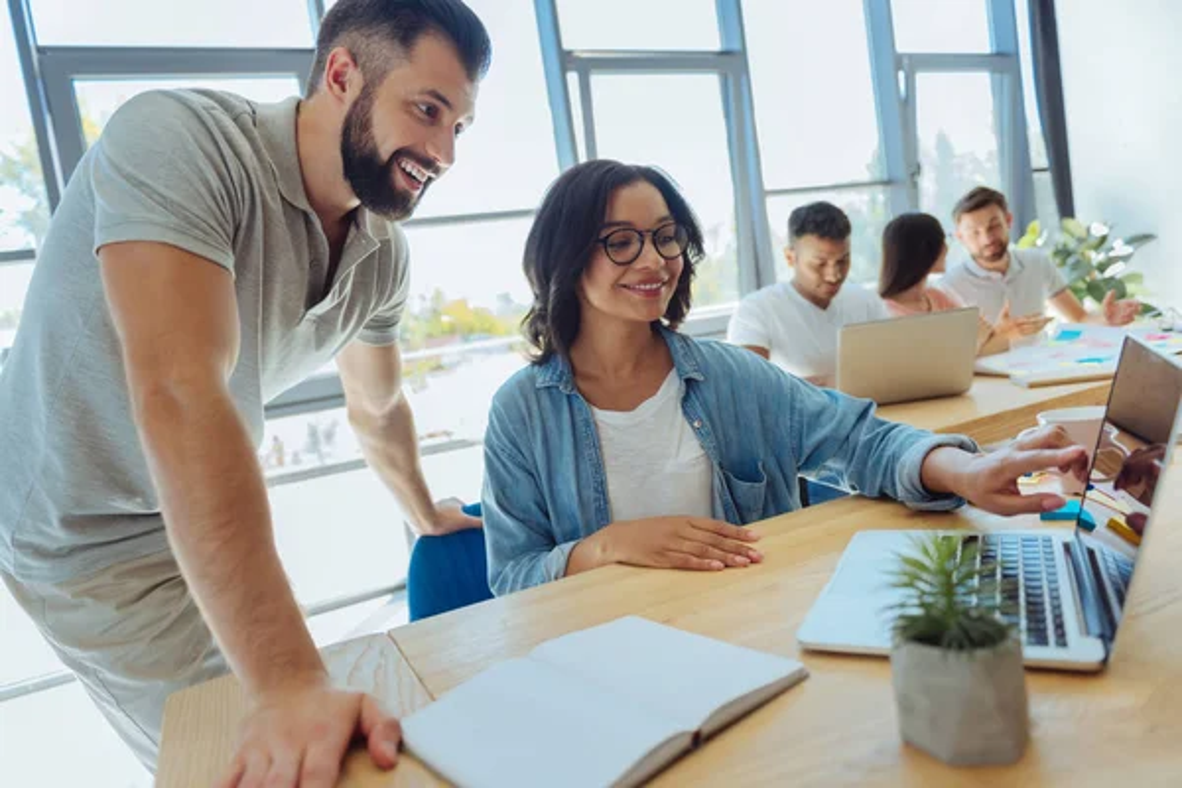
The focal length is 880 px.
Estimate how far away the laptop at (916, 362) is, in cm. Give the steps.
Opposite edges: (837, 367), (978, 349)
Physical span: about 37.1 cm
Span in pixels = sqrt((978 - 837)^2 + (367 - 349)^2) = 142 px
Depth = focal length * physical span / span in pixels = 880 * 37.1 / 142 = 229.9 cm
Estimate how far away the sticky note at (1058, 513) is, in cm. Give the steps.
Opposite edges: (1040, 513), (1079, 513)
Physical span: about 5.2 cm
Span in pixels = 1079 - 1040 = 39 px
Depth = focal length * physical span / span in pixels = 880 * 5.2 / 39 = 117.3 cm
